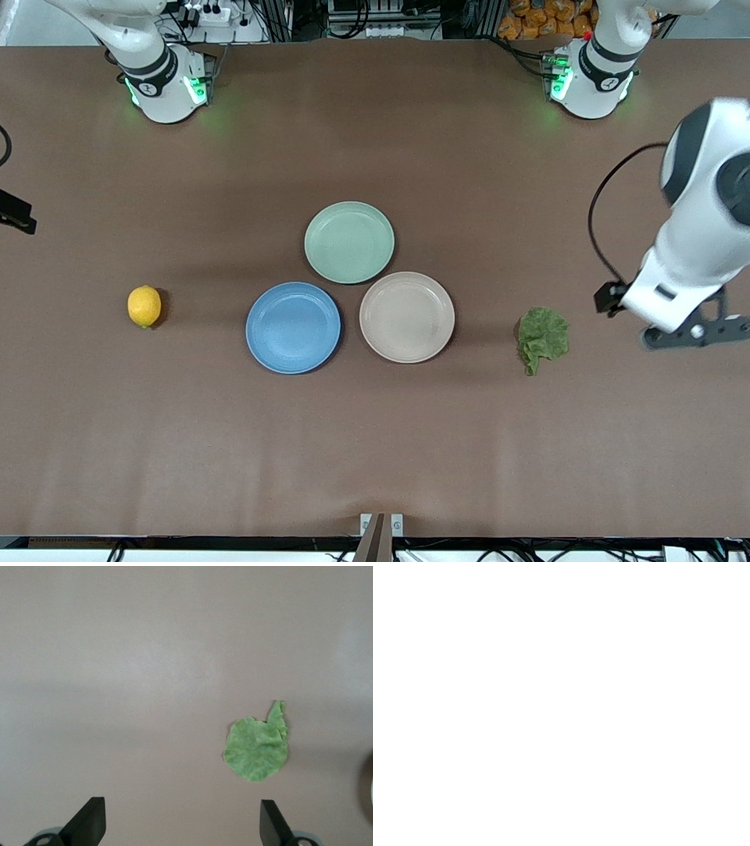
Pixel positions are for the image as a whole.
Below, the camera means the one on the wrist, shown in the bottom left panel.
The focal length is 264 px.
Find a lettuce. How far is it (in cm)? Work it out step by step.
Position in the image: (257, 751)
Endpoints: (226, 762), (288, 731)
Apparent span = √((288 - 226)² + (762 - 731)²) = 69 px
Real span ≈ 12.2 cm
Distance = focal length · real span / apparent span = 264 · 12.2 / 69 = 46.7 cm
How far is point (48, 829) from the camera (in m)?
0.563
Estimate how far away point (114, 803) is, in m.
0.530
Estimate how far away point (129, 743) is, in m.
0.512
